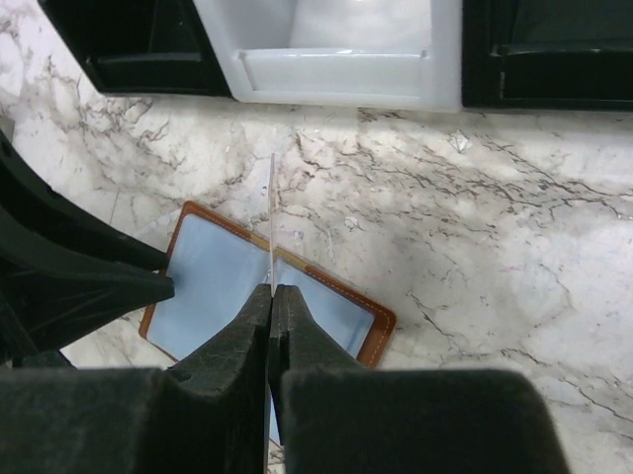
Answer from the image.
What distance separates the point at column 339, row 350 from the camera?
8.8 cm
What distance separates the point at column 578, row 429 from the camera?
18.6 cm
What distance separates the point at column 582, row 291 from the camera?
18.7 cm
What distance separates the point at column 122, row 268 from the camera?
22.8 cm
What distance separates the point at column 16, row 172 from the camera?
19.7 cm
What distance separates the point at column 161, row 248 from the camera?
30.0 cm
